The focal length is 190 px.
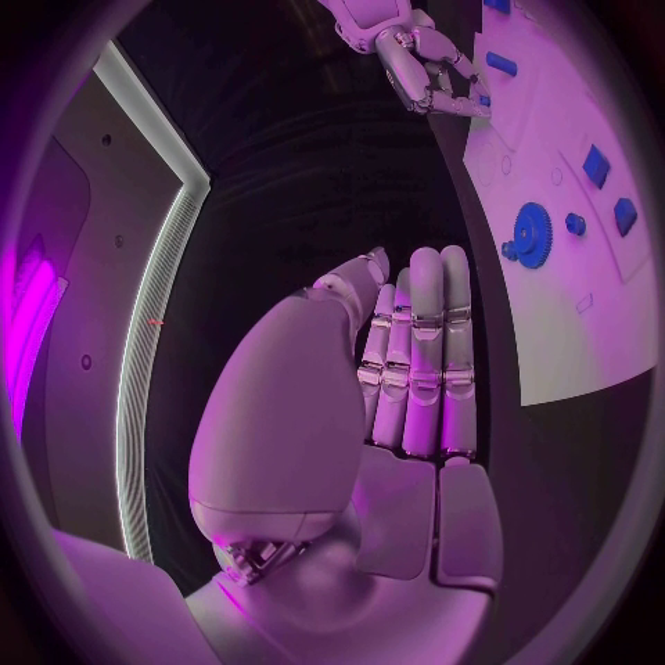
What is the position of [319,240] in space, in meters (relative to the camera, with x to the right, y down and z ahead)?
(-0.071, -0.333, 0.802)

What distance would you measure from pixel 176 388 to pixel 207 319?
0.407 m

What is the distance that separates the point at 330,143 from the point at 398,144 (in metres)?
0.385

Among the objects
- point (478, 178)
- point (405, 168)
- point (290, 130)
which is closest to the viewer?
point (478, 178)

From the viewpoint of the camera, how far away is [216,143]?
3.539 ft

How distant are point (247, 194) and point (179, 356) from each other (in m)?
0.964

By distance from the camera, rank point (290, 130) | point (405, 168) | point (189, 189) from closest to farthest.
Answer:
point (405, 168), point (290, 130), point (189, 189)

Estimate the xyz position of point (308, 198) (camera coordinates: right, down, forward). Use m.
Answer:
(-0.137, -0.550, 0.864)

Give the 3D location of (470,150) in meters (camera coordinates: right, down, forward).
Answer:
(0.259, -0.281, 0.238)

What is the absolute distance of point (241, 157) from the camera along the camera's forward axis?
44.51 inches

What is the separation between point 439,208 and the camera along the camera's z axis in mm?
616

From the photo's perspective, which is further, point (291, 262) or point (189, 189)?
point (189, 189)

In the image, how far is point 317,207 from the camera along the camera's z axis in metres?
0.836

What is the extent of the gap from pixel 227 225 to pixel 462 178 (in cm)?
127.9

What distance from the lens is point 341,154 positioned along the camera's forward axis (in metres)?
0.838

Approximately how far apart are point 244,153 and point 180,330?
115.7 centimetres

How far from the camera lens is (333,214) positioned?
31.56 inches

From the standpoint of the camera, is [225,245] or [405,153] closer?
[405,153]

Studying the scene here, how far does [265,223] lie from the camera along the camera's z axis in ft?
3.065

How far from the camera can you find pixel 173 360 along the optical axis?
0.987 meters

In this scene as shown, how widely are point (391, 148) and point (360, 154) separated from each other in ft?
0.519

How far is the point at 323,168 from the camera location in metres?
0.861

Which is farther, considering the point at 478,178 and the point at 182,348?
the point at 182,348
